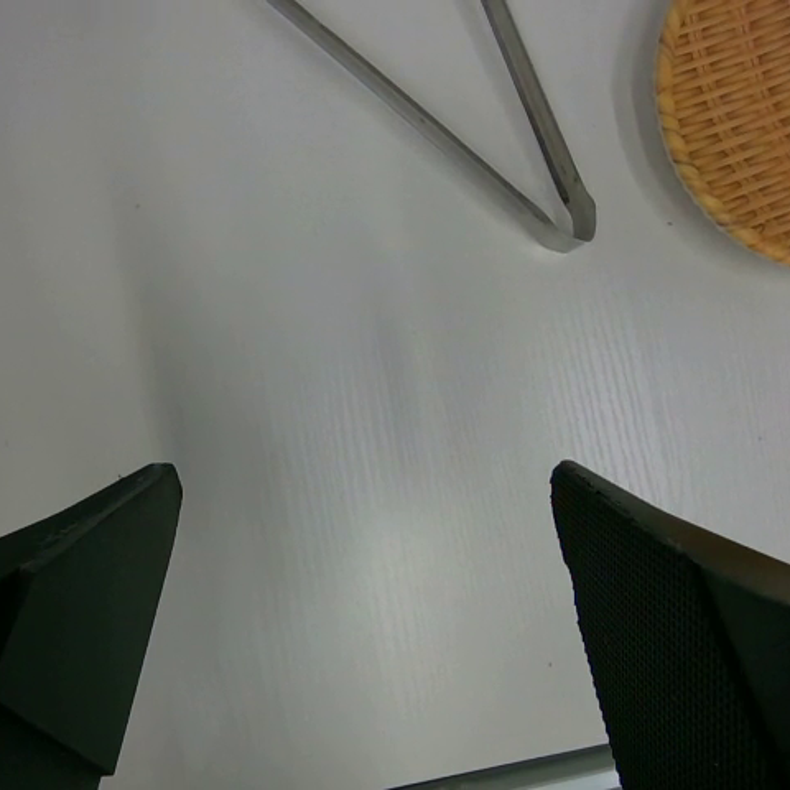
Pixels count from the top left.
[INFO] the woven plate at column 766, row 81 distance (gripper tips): 29.9 cm
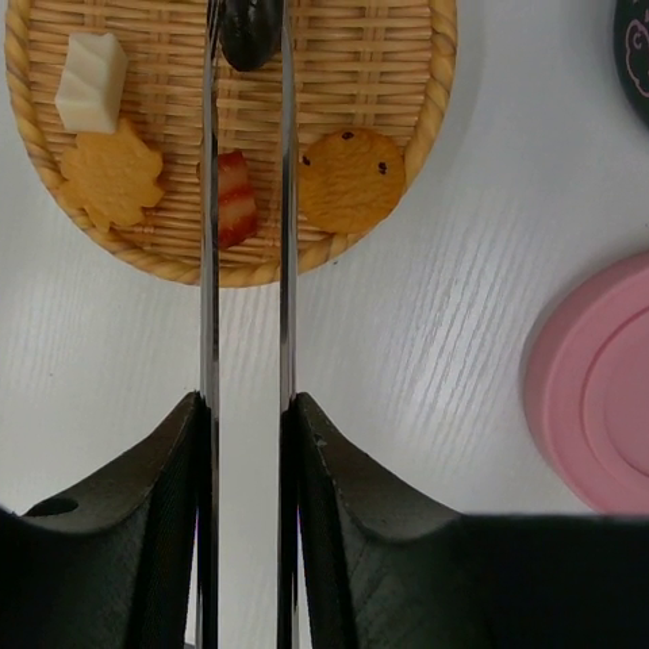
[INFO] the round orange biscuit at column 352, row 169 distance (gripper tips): 10.4 cm
